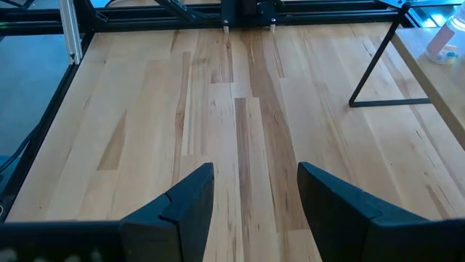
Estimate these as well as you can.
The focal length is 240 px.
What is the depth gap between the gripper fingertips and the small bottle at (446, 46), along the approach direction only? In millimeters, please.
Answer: About 173 mm along the axis.
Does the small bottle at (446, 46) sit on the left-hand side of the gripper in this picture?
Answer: No.
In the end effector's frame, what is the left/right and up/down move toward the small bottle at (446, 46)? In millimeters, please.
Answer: Move 215 mm to the right and 52 mm up.
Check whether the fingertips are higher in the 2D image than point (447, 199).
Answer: Yes.
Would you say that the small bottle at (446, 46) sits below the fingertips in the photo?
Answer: No.
